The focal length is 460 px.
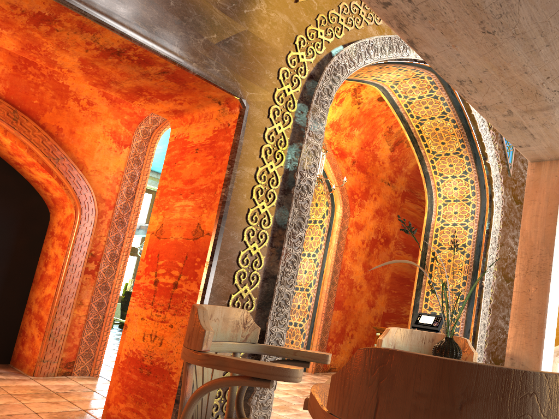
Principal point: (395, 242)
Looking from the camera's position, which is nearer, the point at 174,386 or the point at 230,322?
the point at 230,322

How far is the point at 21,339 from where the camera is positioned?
567 cm

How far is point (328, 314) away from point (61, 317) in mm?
4402

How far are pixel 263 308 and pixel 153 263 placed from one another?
105 centimetres

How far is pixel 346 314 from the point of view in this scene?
30.6ft

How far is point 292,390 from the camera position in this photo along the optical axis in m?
6.61

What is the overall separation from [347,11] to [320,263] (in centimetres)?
529

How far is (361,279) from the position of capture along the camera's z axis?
31.7ft

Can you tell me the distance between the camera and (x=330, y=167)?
8.73 m

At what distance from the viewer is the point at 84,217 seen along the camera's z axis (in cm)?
558

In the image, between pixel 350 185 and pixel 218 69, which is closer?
pixel 218 69

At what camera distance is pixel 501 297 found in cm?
757

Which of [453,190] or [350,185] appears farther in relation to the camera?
[350,185]

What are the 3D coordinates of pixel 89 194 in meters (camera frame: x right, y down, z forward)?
(-3.66, -0.58, 5.61)

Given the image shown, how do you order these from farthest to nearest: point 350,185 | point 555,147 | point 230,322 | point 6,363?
point 350,185
point 6,363
point 555,147
point 230,322

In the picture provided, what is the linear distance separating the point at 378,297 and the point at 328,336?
1.62m

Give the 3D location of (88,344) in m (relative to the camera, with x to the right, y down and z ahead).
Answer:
(-3.67, 1.24, 5.66)

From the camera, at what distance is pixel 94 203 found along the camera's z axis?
5.65 metres

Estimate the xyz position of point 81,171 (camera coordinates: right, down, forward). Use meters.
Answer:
(-3.72, -0.85, 5.56)

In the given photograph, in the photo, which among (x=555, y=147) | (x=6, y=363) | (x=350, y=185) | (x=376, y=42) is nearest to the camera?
(x=555, y=147)

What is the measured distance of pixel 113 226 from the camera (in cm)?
584

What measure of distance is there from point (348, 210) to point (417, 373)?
842 cm

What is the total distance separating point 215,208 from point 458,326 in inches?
174
